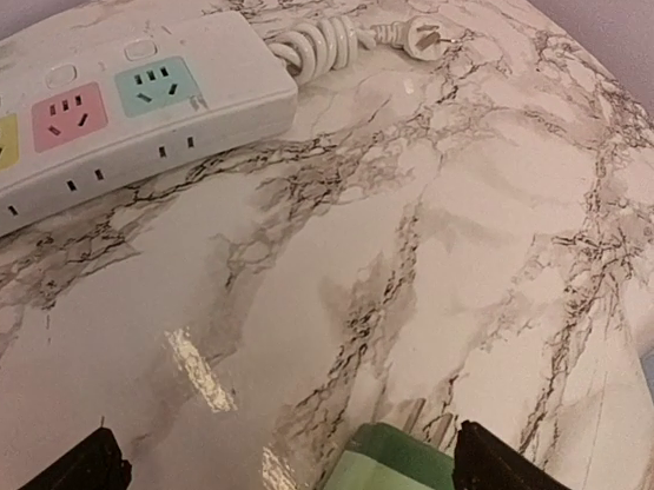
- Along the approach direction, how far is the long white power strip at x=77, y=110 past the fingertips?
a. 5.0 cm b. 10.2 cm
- b.
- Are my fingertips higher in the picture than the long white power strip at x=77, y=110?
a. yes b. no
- b.
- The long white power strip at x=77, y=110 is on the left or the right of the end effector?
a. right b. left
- b.
